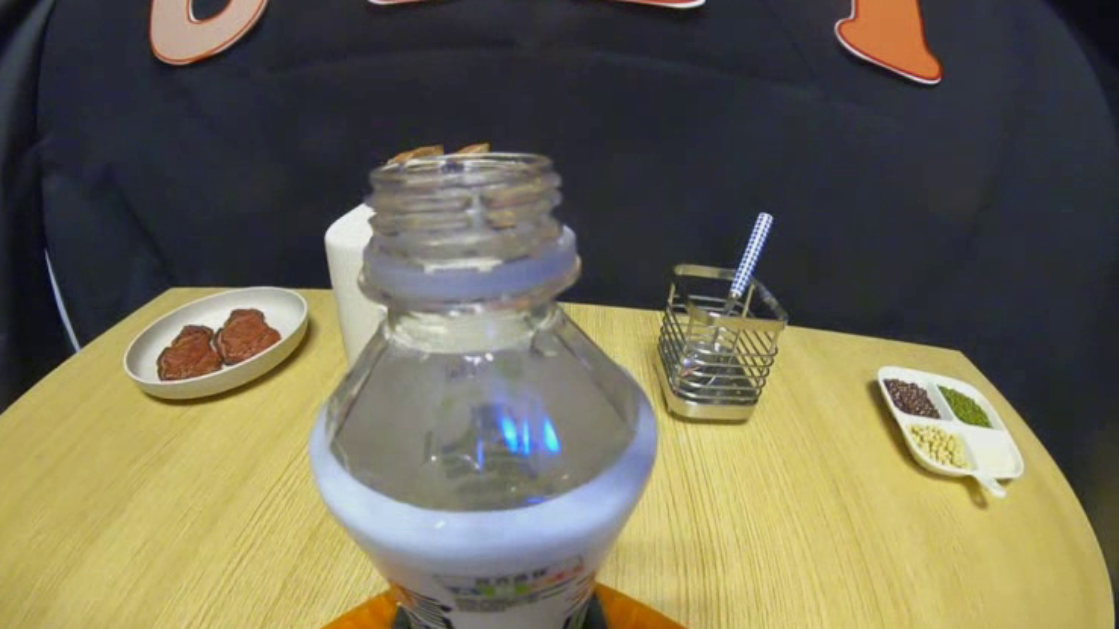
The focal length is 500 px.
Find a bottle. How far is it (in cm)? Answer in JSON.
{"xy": [482, 432], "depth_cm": 7.1}
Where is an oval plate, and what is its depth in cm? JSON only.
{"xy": [286, 314], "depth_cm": 45.2}
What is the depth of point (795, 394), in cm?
35.8
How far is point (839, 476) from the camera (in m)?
0.277
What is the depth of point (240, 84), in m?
0.428
